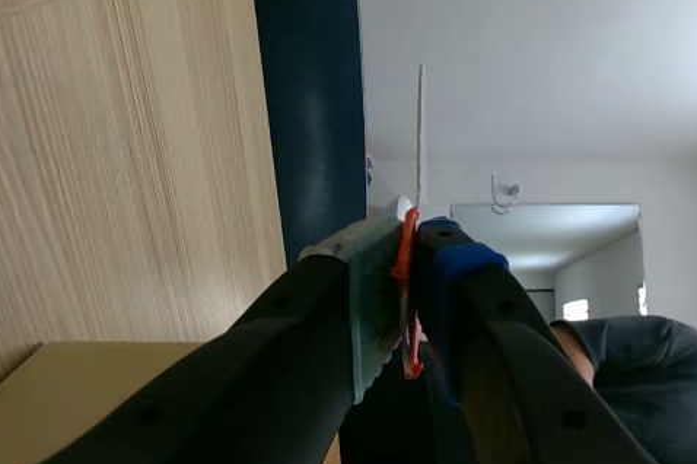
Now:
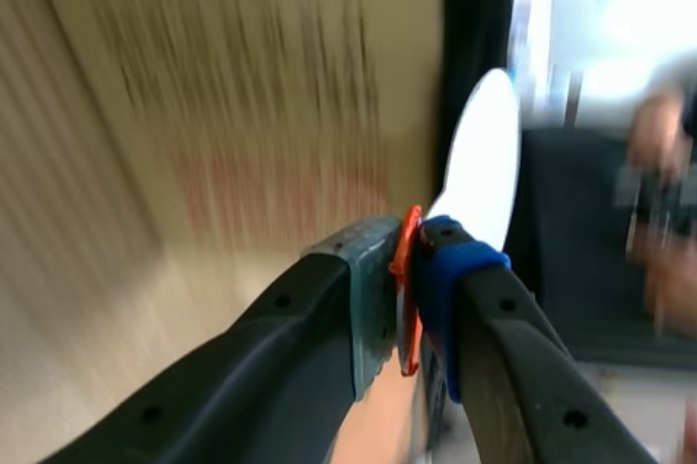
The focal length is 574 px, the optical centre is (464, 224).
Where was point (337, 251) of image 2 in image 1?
on the gripper
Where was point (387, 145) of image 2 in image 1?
out of view
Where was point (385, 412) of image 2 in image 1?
out of view
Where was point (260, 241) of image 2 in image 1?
out of view
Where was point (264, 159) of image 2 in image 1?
out of view
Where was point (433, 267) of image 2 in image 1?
on the gripper
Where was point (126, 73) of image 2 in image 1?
out of view
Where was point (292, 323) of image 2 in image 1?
on the gripper
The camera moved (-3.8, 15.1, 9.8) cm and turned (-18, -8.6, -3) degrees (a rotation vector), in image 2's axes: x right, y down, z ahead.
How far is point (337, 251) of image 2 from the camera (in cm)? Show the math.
Match in image 1: it moves with the camera, so can't triangulate
Depth by eye ≈ 10.0 cm
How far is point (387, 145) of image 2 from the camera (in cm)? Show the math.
Match in image 1: out of view, so can't triangulate
Depth by eye ≈ 15.5 cm
